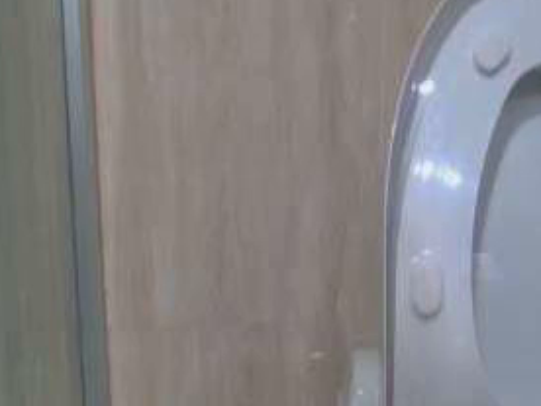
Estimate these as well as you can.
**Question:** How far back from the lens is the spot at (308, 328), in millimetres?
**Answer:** about 1023 mm

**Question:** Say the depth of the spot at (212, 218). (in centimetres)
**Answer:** about 101.5 cm

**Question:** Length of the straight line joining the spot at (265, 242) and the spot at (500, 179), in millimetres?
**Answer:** about 413 mm

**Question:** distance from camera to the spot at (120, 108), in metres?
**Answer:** about 1.005 m

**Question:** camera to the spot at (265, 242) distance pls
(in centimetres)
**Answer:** about 101.4 cm

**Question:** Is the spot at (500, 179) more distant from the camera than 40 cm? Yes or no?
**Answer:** yes

